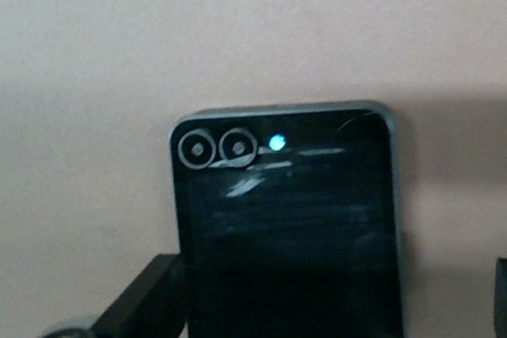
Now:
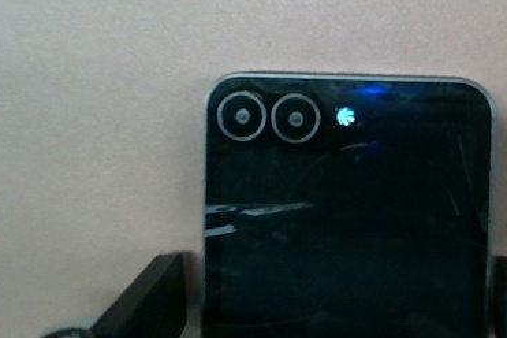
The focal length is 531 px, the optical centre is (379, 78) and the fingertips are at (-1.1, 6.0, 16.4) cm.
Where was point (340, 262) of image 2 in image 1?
[286, 254]
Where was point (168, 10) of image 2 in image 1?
[136, 64]
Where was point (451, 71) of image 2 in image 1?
[363, 92]
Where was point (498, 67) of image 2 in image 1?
[402, 82]
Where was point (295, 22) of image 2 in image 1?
[237, 67]
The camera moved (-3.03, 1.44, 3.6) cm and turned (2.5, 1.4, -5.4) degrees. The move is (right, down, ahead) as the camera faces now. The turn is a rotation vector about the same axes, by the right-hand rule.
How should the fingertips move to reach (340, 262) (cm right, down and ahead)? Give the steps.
In image 1: (286, 254)
Lens distortion: small
With the camera's turn undone = (286, 254) rotated by (-2.5, -1.4, 5.4) degrees = (253, 271)
Disparity in x = 253 - 340 = -87 px
Pixels from centre = 253 - 379 = -126 px
Depth = (focal length · move right - pixels from centre · move ahead) / disparity = (531 · (-3.03) - (-126) · 3.6) / (-87) = (-1608.93 - (-453.6)) / (-87) = -1155.33 / (-87) = 13.3 cm
Right of the camera = (x - centre x) · depth / focal length = (340 - 379) · 13.3 / 531 = -1.0 cm
Down from the camera = (y - centre y) · depth / focal length = (262 - 78) · 13.3 / 531 = 4.6 cm
From the fingertips = (right, down, depth) - fingertips = (-1.0, 4.6, 13.3) - (-1.1, 6.0, 16.4) = (0.1, -1.4, -3.1) cm
Is that point where the fingertips would close? maybe
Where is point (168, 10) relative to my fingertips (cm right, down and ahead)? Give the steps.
In image 1: (136, 64)
Lens distortion: small
With the camera's turn undone = (136, 64) rotated by (-2.5, -1.4, 5.4) degrees = (122, 63)
Disparity in y = 63 - 10 = 53 px
Pixels from centre = 63 - 78 = -15 px
Depth = (focal length · move down - pixels from centre · move ahead) / disparity = (531 · 1.44 - (-15) · 3.6) / 53 = (764.64 - (-54)) / 53 = 818.64 / 53 = 15.4 cm
Right of the camera = (x - centre x) · depth / focal length = (168 - 379) · 15.4 / 531 = -6.1 cm
Down from the camera = (y - centre y) · depth / focal length = (10 - 78) · 15.4 / 531 = -2.0 cm
From the fingertips = (right, down, depth) - fingertips = (-6.1, -2.0, 15.4) - (-1.1, 6.0, 16.4) = (-5.0, -8.0, -1.0) cm
Is that point where the fingertips would close? no
